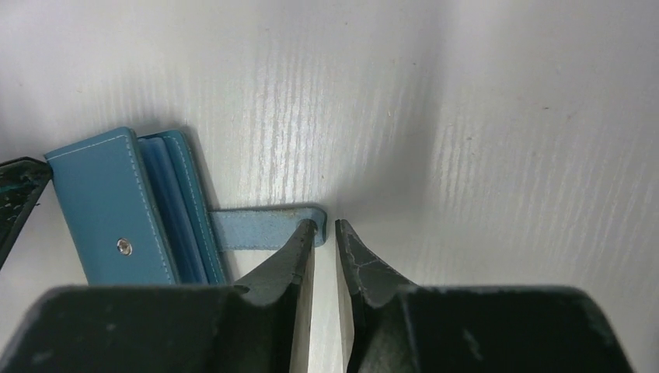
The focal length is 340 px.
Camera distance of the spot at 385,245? 0.15m
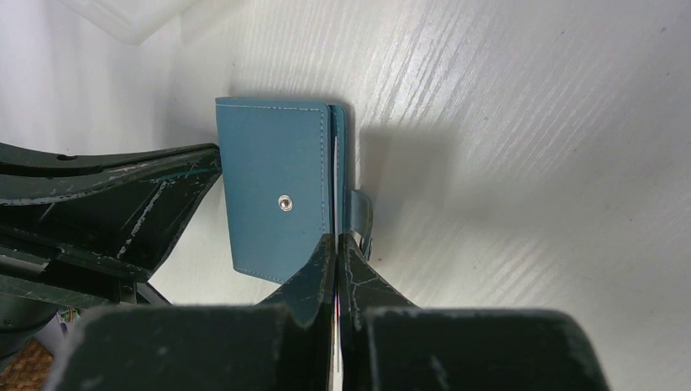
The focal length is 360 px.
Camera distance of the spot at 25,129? 0.36m
